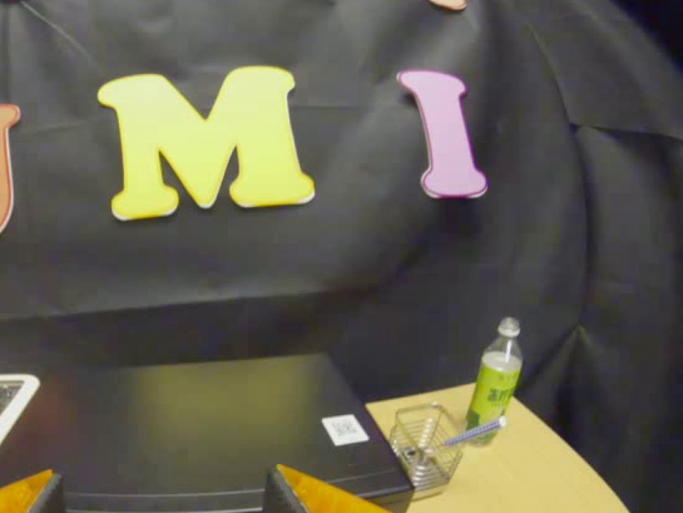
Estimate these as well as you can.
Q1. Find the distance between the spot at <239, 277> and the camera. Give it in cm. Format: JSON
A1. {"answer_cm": 65.7}

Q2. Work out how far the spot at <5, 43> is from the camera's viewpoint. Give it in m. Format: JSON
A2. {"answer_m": 0.466}

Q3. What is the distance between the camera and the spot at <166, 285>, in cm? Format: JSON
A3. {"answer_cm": 61.0}

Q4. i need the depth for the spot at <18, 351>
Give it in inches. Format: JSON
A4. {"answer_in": 19.8}

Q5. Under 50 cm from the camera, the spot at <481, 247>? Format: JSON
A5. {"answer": false}

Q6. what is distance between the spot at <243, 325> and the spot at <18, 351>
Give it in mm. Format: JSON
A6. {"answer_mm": 408}

